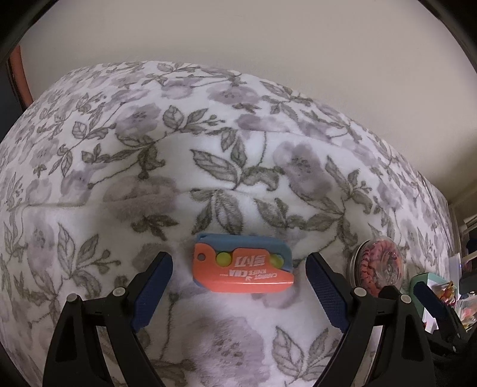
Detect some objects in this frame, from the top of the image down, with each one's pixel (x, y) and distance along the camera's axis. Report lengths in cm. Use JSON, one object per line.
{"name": "orange and blue toy knife", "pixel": [226, 263], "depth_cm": 11.4}
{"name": "round clear container", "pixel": [377, 263], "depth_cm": 12.7}

